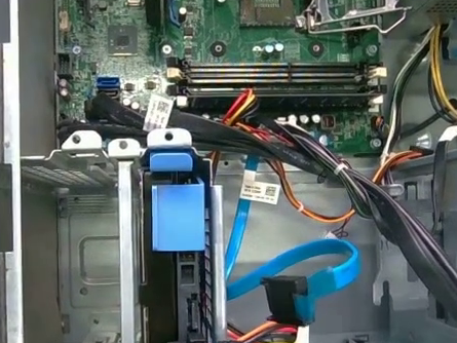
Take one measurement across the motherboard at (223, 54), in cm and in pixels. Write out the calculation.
Real size ~ 24.3 cm
Edges: (56, 54), (379, 54)
Size in the image = 379 - 56 = 323 px
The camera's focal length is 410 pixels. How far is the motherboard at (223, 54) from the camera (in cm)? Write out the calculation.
Depth = focal length * real size / size in the image = 410 * 24.3 / 323 = 30.8 cm
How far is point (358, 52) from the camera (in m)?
0.312
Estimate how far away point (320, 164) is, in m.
0.247
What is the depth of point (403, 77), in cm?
30.7
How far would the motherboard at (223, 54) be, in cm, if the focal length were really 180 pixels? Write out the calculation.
Depth = focal length * real size / size in the image = 180 * 24.3 / 323 = 13.5 cm
